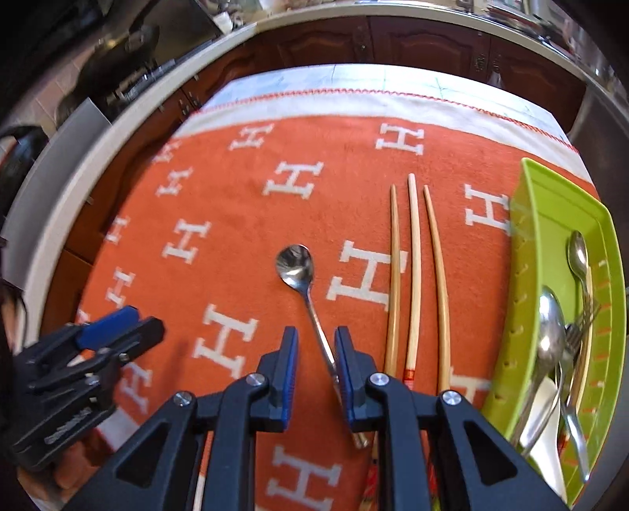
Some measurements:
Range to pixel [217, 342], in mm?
163mm
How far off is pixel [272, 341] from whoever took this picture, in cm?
15.6cm
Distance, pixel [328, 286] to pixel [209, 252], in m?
0.110m
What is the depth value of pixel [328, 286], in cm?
16.2cm
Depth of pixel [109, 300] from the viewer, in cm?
21.2cm
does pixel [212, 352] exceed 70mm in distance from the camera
yep
